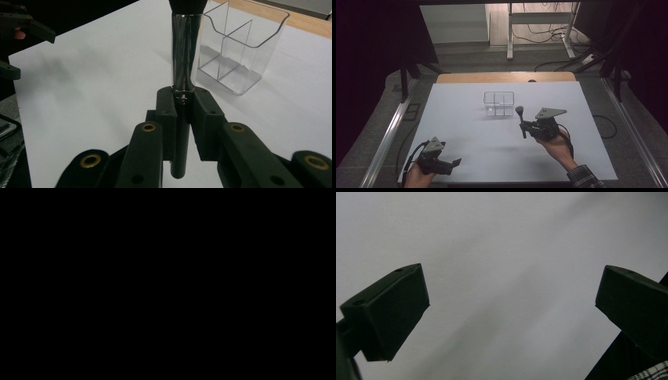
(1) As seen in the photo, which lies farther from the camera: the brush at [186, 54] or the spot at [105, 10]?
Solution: The spot at [105, 10].
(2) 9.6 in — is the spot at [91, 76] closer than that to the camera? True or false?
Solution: False.
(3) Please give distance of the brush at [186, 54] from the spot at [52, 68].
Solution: 14.6 in.
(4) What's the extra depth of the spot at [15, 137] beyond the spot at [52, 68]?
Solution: 27.1 in.
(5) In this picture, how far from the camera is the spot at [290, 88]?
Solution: 9.7 in.
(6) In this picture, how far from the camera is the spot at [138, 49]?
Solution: 14.1 in.
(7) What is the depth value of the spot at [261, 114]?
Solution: 9.0 in.
